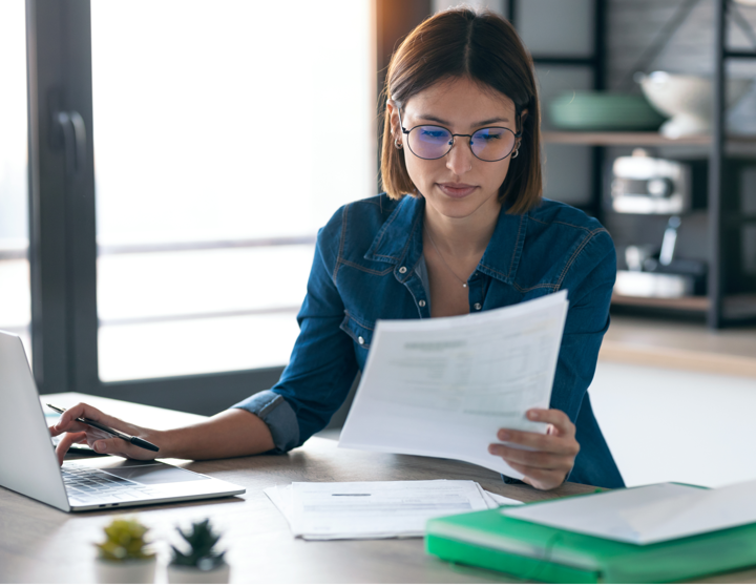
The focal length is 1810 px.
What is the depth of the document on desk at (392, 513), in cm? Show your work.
Edges: (278, 509), (521, 502)
Actual span ≈ 21.9 cm
Span in the image = √((521 − 278)² + (509 − 502)²) = 243 px
Depth = focal length × actual span / span in the image = 1810 × 21.9 / 243 = 163.1 cm
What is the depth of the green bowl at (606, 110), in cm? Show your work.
Edges: (548, 112), (664, 117)
Actual span ≈ 22.6 cm
Span in the image = √((664 − 548)² + (117 − 112)²) = 116 px
Depth = focal length × actual span / span in the image = 1810 × 22.6 / 116 = 352.6 cm
